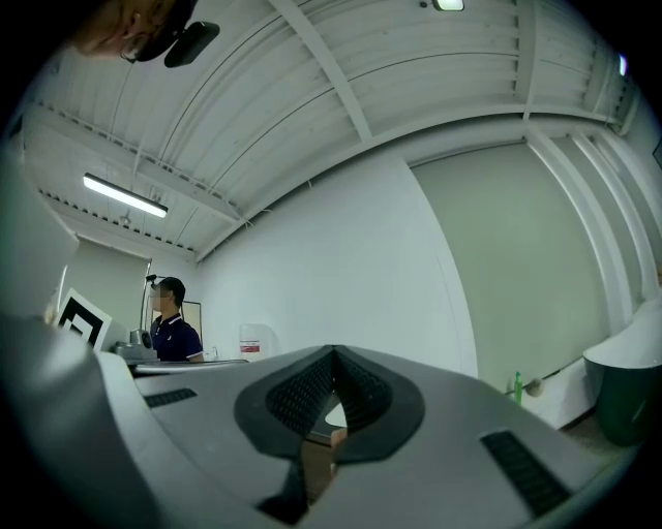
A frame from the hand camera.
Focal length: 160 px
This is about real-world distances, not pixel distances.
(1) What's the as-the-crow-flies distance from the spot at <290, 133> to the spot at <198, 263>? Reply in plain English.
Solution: I get 328 cm.
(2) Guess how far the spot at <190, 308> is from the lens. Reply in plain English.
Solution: That's 231 cm.
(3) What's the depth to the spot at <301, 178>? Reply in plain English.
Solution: It's about 149 cm away.
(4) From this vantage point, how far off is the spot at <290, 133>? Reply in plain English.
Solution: Maybe 117 cm.
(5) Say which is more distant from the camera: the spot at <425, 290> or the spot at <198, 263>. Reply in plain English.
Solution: That's the spot at <198, 263>.
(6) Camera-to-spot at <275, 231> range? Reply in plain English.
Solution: The camera is 171 cm from the spot at <275, 231>.
